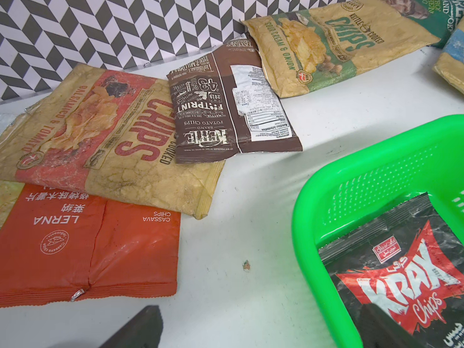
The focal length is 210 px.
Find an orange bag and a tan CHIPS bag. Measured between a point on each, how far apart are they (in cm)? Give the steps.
Orange bag: at (77, 246), depth ≈ 22.3 cm
Tan CHIPS bag: at (91, 142), depth ≈ 26.4 cm
Difference in the image plane ≈ 11.1 cm
Depth difference = 26.4 - 22.3 = 4.1 cm
Distance = √(difference in the image plane² + depth difference²) = √(11.1² + 4.1²) = 11.8 cm
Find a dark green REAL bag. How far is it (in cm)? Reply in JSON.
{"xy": [437, 11], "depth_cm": 44.8}
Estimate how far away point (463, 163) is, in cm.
23.6
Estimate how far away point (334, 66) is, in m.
0.343
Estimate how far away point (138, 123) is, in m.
0.277
